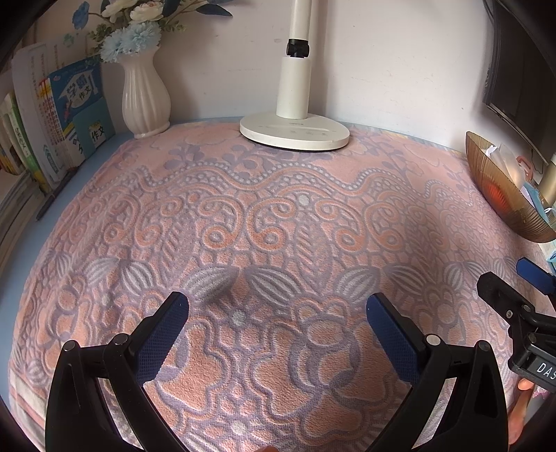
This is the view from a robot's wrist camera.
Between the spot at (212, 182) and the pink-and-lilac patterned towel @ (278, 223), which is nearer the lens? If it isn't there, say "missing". The pink-and-lilac patterned towel @ (278, 223).
